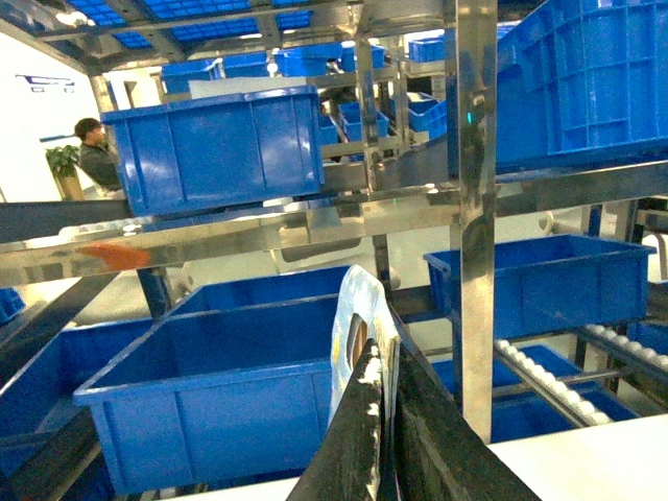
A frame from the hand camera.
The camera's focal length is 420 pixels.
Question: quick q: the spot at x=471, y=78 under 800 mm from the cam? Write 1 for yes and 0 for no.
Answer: 1

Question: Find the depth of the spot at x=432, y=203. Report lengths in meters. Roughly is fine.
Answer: About 0.43 m from the camera.

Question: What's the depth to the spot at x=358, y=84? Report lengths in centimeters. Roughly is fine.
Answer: Roughly 106 cm from the viewpoint.

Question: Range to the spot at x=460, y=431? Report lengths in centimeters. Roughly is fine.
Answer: Approximately 7 cm.

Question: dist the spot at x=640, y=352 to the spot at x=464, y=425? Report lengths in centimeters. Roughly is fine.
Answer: Looks like 97 cm.

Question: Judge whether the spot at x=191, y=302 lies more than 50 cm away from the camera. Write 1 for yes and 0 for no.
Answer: 1

